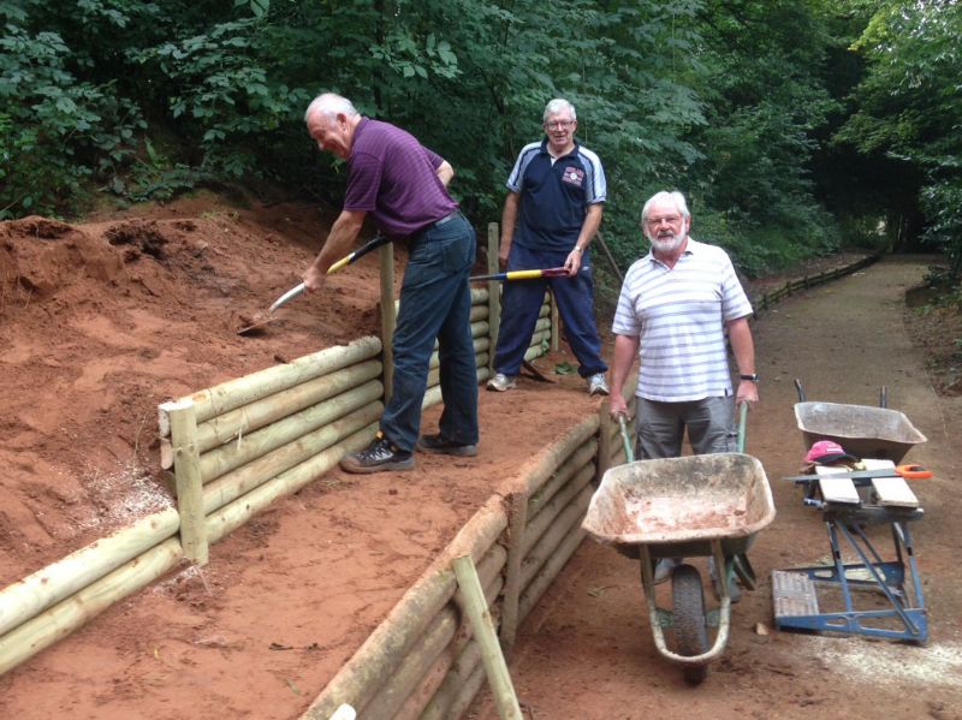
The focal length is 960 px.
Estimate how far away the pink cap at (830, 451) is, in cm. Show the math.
Edge pixels: (805, 459), (856, 459)
True size ≈ 26.1 cm
Size in pixels = 856 - 805 = 51 px
Depth = focal length * true size / size in pixels = 960 * 26.1 / 51 = 491.3 cm
